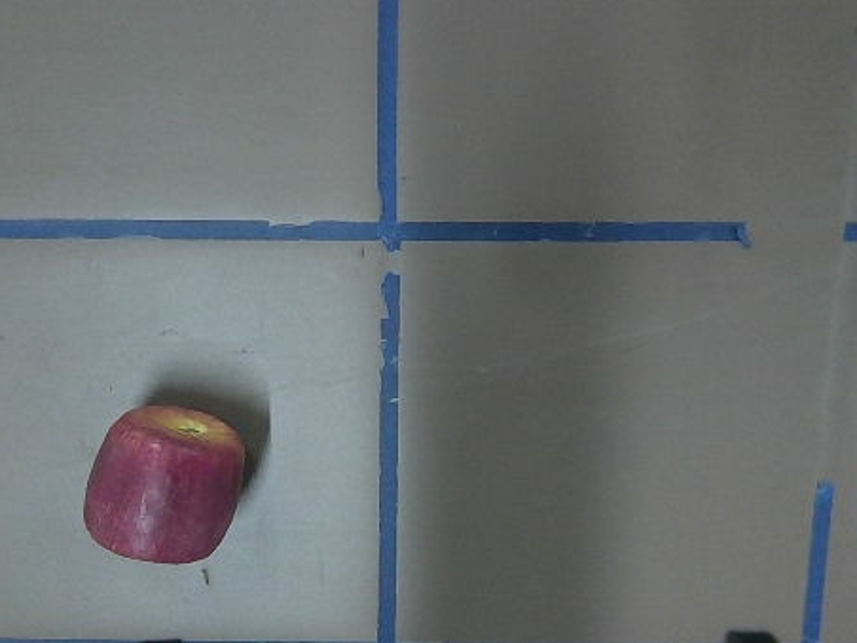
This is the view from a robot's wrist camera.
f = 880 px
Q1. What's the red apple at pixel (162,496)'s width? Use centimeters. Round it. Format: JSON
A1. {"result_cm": 7}

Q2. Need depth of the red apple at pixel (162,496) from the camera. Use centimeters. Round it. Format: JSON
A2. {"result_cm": 41}

